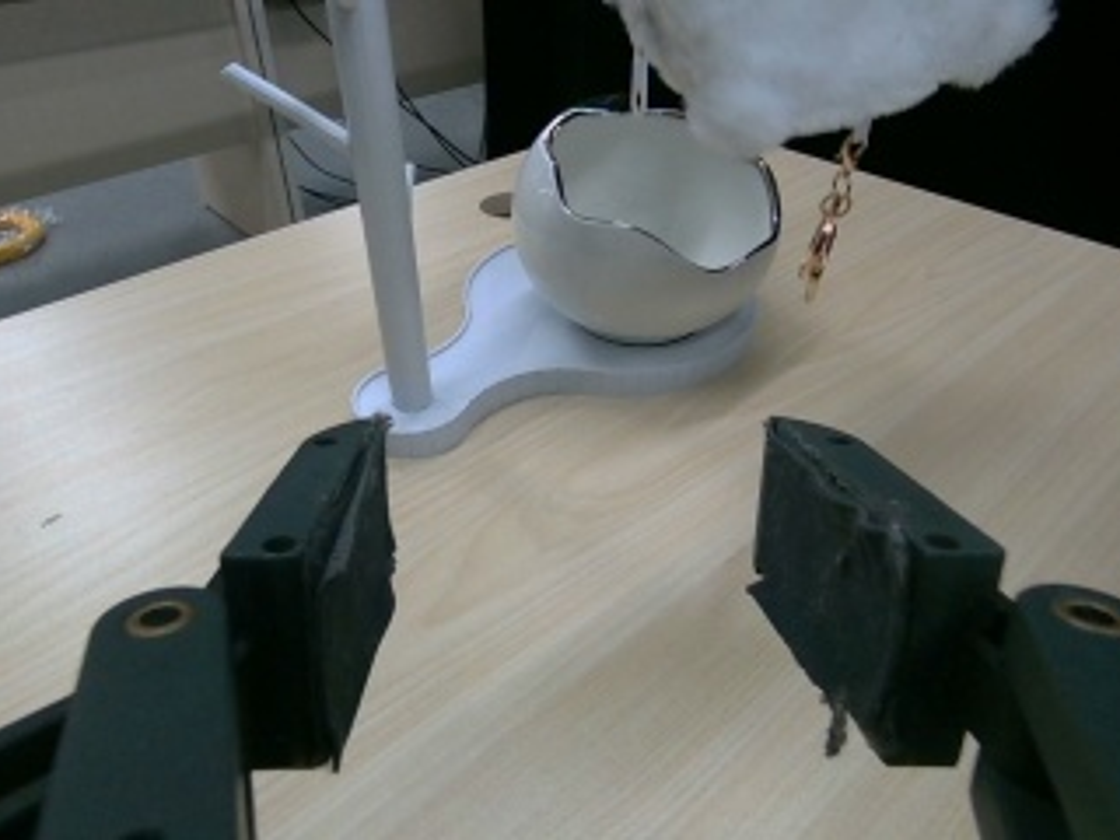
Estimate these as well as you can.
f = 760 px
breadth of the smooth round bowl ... 12.9 centimetres
